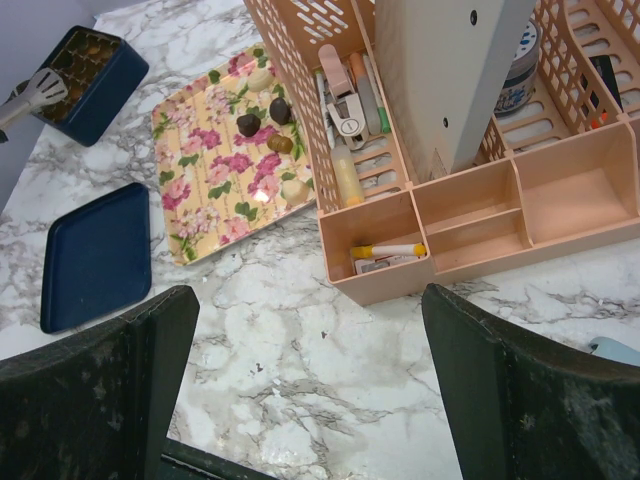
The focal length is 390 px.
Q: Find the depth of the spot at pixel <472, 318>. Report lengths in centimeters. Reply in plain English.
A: Maybe 10.3cm.
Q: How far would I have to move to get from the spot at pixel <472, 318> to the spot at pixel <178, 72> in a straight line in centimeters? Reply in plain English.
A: Somewhere around 68.3cm.
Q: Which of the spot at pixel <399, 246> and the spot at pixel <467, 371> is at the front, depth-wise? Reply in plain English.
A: The spot at pixel <467, 371> is the nearer one.
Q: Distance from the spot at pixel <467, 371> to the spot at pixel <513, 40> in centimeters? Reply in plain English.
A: I get 19.6cm.
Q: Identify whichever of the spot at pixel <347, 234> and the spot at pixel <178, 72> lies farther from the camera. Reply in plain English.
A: The spot at pixel <178, 72> is further away.
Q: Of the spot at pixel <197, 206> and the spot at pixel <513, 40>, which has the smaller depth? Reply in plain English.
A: The spot at pixel <513, 40> is nearer.
